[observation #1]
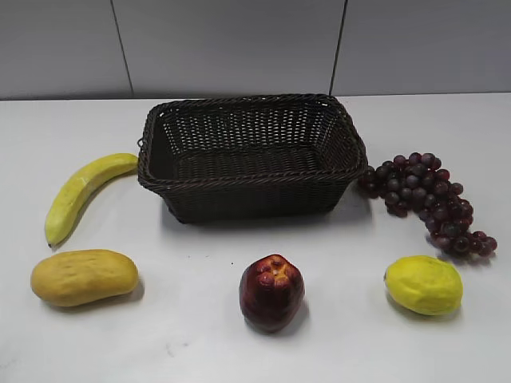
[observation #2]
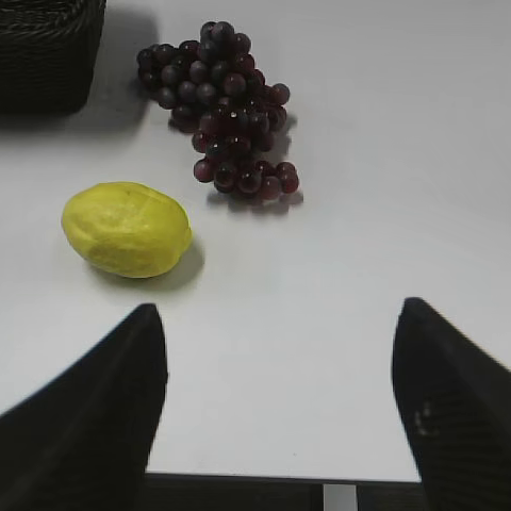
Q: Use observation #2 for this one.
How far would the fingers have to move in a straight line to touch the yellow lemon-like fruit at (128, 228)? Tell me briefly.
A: Around 25.2 cm, I'd say.
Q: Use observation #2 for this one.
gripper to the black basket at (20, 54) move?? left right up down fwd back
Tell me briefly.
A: Travel 20.0 cm left, 3.2 cm up and 34.2 cm forward.
